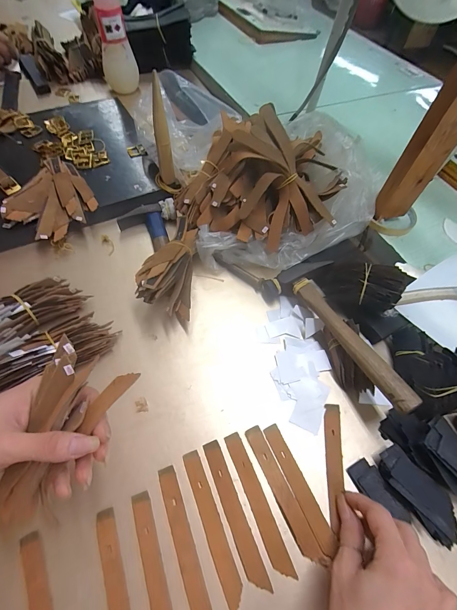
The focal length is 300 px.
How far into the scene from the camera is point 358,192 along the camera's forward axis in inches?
16.42

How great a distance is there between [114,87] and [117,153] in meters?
0.28

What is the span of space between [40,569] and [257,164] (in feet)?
1.56

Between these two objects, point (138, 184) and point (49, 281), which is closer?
point (49, 281)

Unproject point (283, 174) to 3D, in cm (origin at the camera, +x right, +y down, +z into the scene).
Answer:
(7.0, -16.7, 38.5)

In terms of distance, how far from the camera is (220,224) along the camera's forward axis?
1.361 feet

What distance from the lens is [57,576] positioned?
10.08 inches

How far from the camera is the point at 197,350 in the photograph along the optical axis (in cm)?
36.9

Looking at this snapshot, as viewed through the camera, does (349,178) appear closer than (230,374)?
No

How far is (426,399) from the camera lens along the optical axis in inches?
12.28

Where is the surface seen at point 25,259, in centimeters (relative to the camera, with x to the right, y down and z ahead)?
(-28.6, -6.4, 42.4)

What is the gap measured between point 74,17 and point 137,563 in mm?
1186

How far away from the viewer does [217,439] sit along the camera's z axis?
1.033 feet

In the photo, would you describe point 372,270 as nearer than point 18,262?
Yes

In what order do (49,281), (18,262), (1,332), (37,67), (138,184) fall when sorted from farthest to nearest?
(37,67), (138,184), (18,262), (49,281), (1,332)

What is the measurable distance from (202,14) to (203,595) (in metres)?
1.11

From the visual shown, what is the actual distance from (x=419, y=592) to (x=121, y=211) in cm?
51.7

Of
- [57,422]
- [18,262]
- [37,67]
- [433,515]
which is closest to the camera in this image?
[57,422]

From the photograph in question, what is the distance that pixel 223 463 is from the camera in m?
0.30

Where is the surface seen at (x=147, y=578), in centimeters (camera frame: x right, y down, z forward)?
(-6.9, 23.3, 25.7)

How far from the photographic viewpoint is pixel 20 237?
0.42 metres

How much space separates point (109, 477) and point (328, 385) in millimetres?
252

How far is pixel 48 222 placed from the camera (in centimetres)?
42.4
